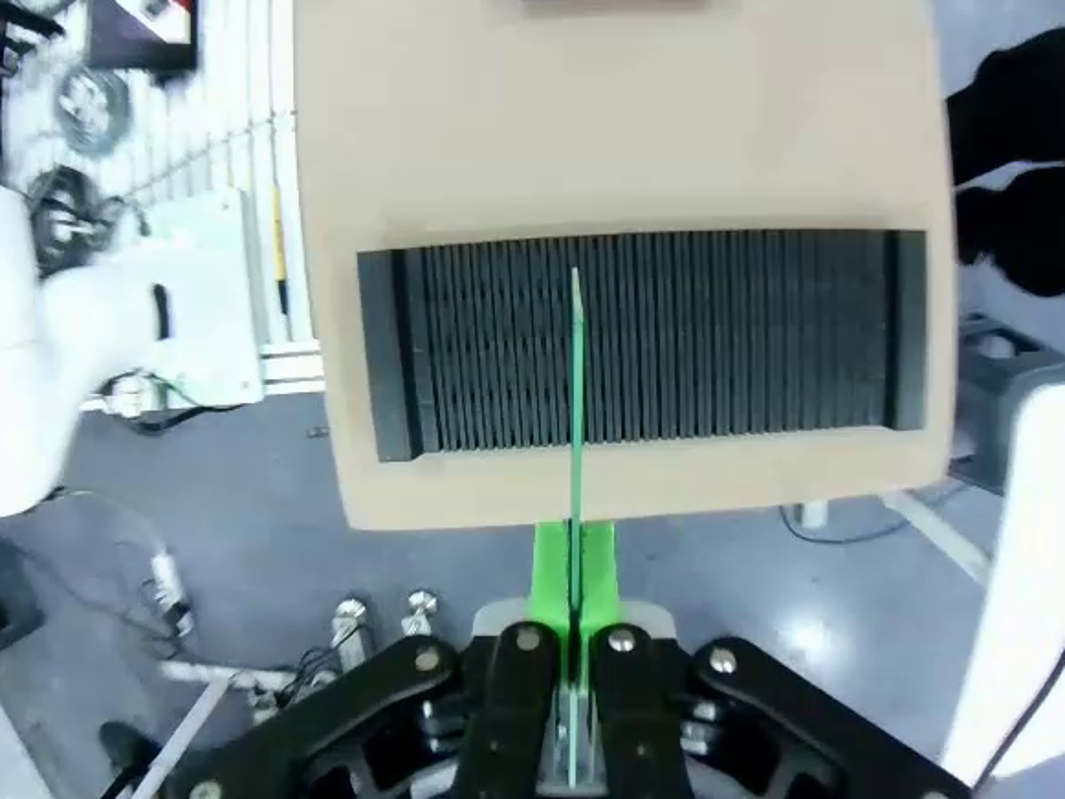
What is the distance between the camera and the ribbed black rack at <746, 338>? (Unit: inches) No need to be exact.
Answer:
22 in.
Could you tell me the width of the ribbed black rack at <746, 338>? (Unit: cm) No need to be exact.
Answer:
18 cm.
